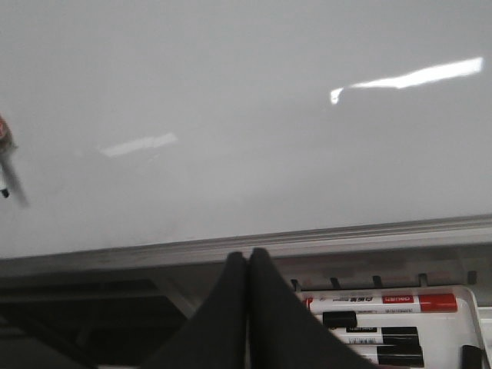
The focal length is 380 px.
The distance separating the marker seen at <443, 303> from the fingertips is 31 centimeters.
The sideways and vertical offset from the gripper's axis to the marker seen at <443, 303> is 18 centimeters right and 16 centimeters down.
